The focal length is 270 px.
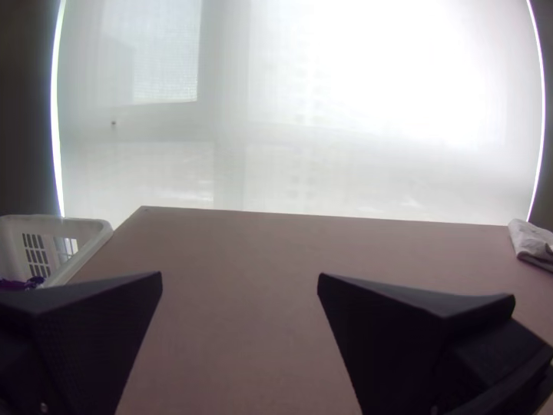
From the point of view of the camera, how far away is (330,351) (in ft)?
0.704

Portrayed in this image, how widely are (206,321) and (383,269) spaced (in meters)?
0.255

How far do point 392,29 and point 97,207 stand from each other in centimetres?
100.0

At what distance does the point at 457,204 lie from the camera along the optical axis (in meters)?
0.744

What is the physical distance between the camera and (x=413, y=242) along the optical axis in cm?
45.3

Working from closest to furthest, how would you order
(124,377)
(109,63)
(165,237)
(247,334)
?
(124,377), (247,334), (165,237), (109,63)

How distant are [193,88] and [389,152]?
0.539 m

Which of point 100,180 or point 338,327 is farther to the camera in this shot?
point 100,180

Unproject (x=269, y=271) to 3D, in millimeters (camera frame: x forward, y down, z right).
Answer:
(331, 81, -8)

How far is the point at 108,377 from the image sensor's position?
2.14 inches

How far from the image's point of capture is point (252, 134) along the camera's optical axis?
0.636 meters

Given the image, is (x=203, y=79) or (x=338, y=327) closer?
(x=338, y=327)

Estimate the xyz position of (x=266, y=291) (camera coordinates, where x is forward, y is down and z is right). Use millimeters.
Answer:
(292, 96, -9)

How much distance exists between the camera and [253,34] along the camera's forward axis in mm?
553

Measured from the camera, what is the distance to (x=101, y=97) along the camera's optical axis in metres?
0.561

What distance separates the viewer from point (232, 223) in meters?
0.458

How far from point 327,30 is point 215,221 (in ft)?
1.787

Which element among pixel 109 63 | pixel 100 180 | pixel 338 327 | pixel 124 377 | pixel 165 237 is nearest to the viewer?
pixel 124 377

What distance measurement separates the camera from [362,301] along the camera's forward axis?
0.257 feet

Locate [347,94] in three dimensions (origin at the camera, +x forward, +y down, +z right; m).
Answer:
(0.618, -0.286, 0.188)

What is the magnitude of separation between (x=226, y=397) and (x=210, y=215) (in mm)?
358

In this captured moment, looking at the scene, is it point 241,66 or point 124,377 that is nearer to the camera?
point 124,377

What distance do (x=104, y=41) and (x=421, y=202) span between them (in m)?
1.033
